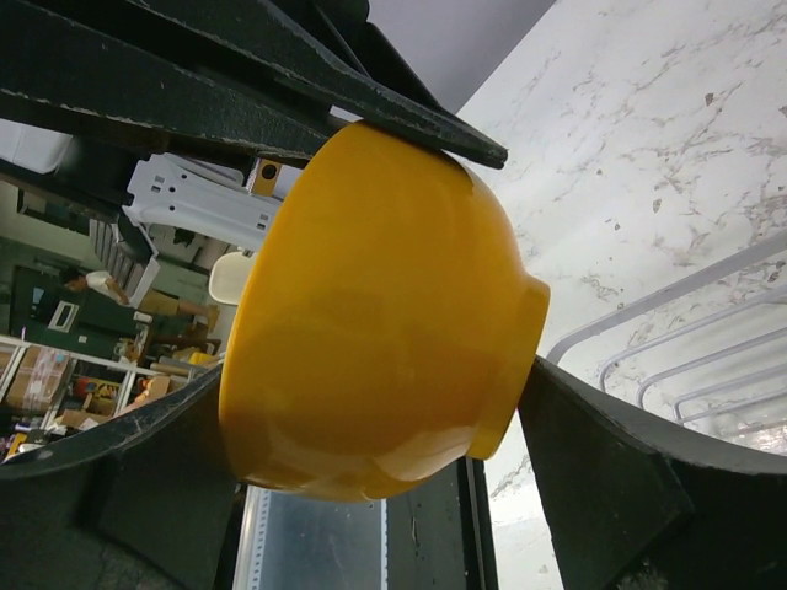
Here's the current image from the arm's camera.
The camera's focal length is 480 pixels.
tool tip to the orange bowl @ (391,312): 5.5 cm
